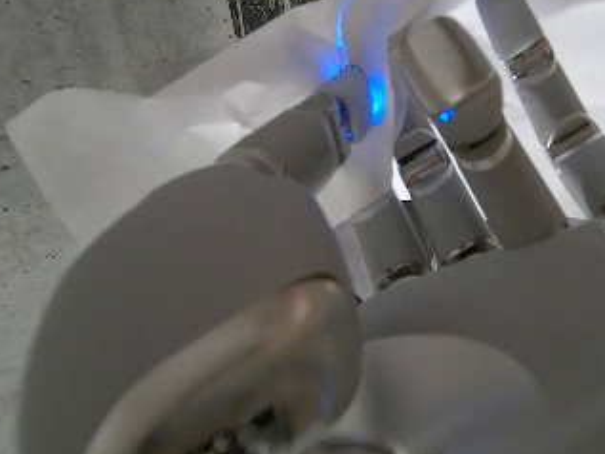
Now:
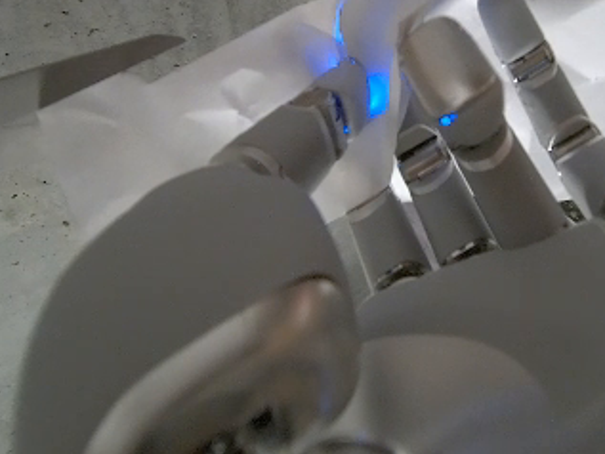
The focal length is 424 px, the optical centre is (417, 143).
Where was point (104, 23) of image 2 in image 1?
out of view
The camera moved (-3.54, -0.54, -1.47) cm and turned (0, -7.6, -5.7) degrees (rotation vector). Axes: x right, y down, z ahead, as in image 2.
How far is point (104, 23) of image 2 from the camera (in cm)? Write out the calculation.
In image 1: out of view, so can't triangulate
Depth ~ 69.3 cm
